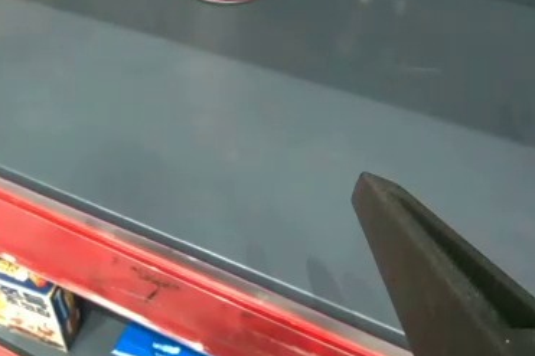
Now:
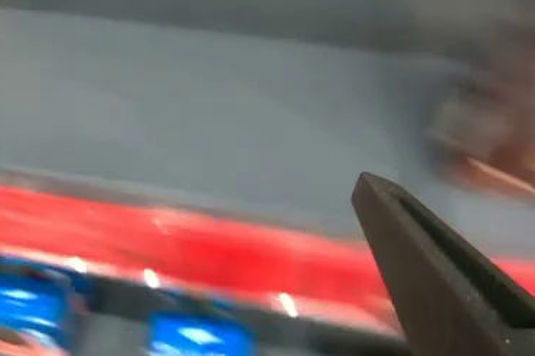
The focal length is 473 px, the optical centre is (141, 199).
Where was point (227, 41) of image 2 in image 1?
[521, 168]
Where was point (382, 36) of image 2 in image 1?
out of view
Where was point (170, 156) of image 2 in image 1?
hidden
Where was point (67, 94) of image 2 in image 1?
[347, 205]
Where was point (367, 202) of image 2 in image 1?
on the gripper
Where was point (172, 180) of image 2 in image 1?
hidden
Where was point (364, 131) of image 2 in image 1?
out of view
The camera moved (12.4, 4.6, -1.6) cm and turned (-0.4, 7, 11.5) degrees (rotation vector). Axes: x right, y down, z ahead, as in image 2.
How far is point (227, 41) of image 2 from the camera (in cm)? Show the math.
In image 1: (521, 168)
Lens distortion: too large to triangulate
Estimated depth ≈ 31.7 cm
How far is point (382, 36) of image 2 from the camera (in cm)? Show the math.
In image 1: out of view, so can't triangulate
Estimated depth ≈ 32.2 cm
